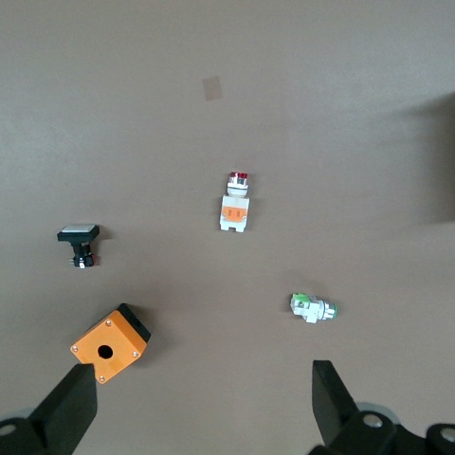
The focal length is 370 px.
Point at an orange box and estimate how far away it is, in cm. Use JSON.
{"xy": [116, 341], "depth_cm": 51.3}
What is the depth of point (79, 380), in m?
0.135
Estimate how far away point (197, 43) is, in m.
0.498
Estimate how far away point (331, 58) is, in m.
0.497
